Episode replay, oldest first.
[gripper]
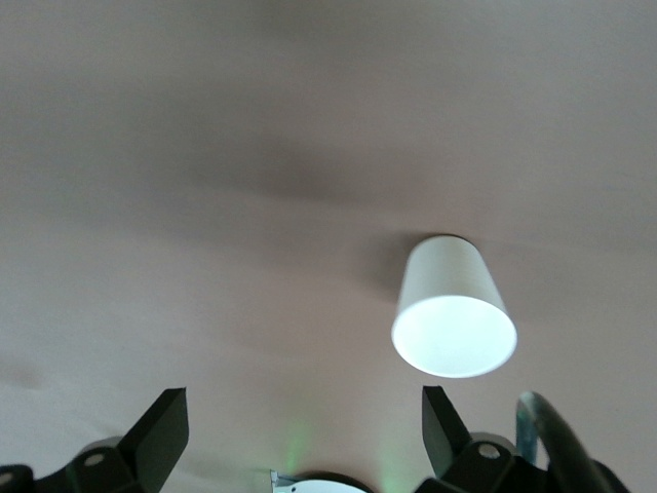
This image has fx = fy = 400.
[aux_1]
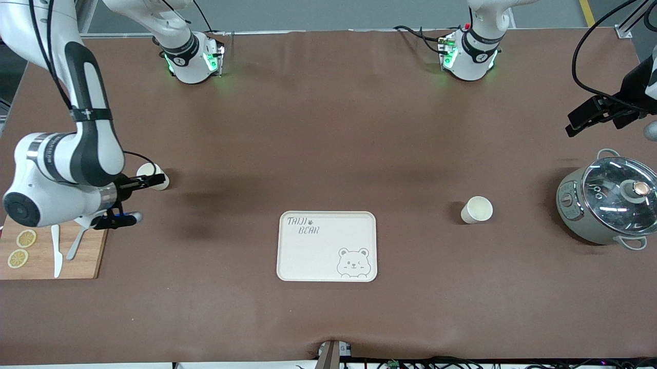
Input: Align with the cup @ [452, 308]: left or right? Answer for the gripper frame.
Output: right
